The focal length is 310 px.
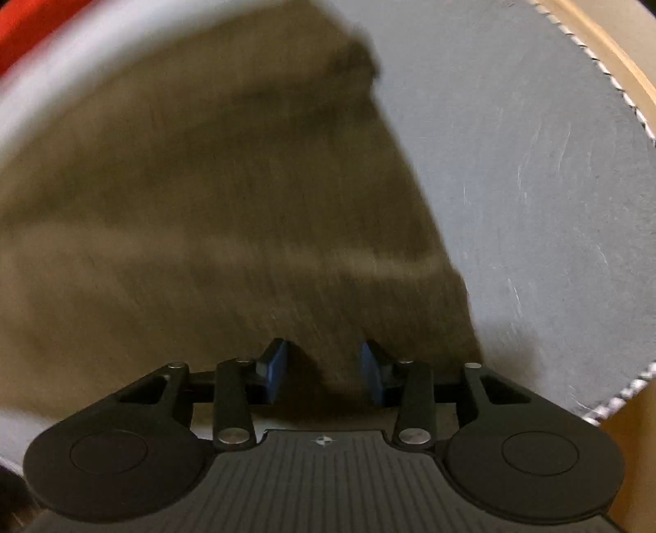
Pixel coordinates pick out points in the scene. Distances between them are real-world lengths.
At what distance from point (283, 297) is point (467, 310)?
0.11 m

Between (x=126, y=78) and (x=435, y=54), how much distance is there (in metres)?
0.38

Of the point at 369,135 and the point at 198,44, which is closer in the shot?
the point at 369,135

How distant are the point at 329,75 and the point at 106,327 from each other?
27.7cm

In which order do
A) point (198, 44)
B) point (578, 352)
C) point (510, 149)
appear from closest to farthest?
point (578, 352) → point (510, 149) → point (198, 44)

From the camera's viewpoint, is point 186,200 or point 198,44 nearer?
point 186,200

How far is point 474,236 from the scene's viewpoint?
0.605 ft

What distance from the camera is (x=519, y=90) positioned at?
228 mm

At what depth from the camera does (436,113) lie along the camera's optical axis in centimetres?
21.7

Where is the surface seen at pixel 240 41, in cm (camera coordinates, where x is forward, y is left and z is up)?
(26.8, 10.2, 26.7)

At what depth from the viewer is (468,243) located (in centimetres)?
18.3

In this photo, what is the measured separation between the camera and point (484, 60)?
243 millimetres

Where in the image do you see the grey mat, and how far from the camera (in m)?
[533, 184], 0.195 m

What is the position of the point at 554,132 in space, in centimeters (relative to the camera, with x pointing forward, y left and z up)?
(21.1, -21.3, 13.4)

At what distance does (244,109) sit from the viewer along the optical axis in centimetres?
22.8

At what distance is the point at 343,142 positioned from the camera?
211mm

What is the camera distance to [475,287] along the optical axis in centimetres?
17.5

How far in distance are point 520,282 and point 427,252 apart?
0.07 meters

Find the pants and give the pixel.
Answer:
(204, 204)
